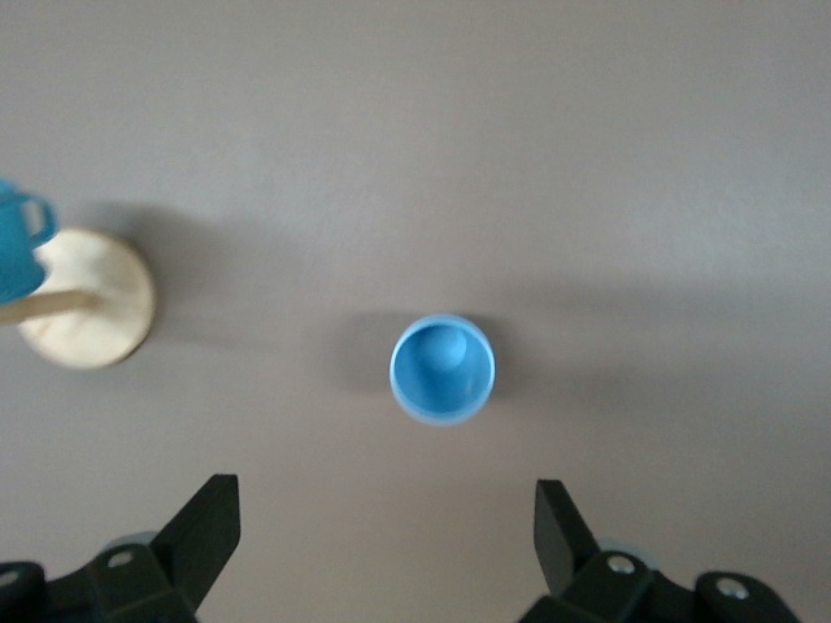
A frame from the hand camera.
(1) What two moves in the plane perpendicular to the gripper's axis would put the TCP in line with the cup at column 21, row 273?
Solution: Move 27.0 cm to the left and 7.6 cm up.
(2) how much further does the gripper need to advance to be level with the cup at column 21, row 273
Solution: The cup at column 21, row 273 is 19.3 cm ahead.
